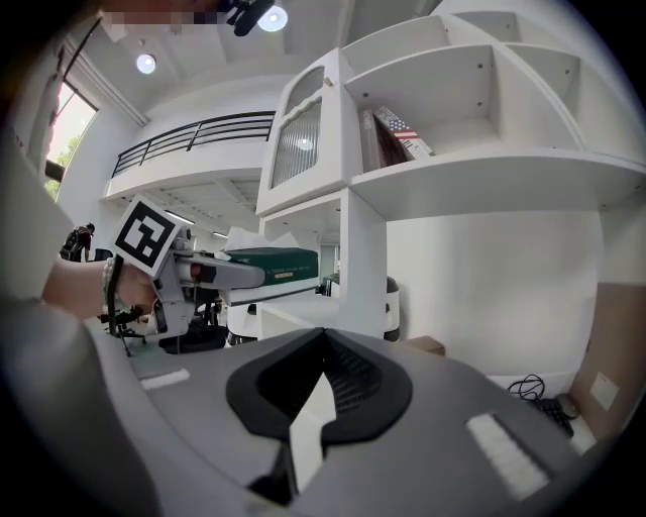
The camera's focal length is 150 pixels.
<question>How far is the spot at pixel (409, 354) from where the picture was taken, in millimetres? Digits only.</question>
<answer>65</answer>
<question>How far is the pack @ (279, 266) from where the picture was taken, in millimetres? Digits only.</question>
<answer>211</answer>
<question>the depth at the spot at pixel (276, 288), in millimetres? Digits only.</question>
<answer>206</answer>
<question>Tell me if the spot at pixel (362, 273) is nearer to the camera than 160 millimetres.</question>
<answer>no</answer>
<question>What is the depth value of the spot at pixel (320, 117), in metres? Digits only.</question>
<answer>0.288</answer>
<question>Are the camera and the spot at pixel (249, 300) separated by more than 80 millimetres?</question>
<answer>yes</answer>
